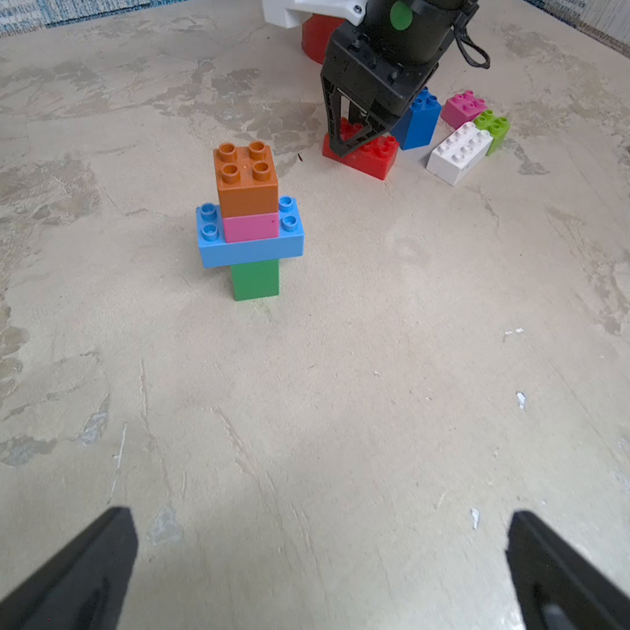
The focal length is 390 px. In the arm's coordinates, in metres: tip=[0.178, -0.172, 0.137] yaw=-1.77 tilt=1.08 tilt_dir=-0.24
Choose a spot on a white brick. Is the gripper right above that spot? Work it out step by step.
White brick: at (458, 150)
Where the gripper would land: (308, 565)
Gap right in the image ~ 0.127 m
Gap up in the image ~ 0.301 m
Image right, in the arm's axes = (cos(yaw), sin(yaw)) = (cos(-1.77), sin(-1.77)) = (-0.198, -0.980)
Image up, in the arm's axes = (-sin(yaw), cos(yaw)) = (0.980, -0.198)
Move = gap right * image right + gap up * image up = 0.127 * (-0.198, -0.980) + 0.301 * (0.980, -0.198) = (0.270, -0.184) m
Goal = tip + move = (0.178, -0.172) + (0.270, -0.184) = (0.448, -0.356) m
Length of the move = sqrt(0.270**2 + (-0.184)**2) = 0.327 m
Lined up (within 0.02 m)? 0.327 >= 0.02, so no
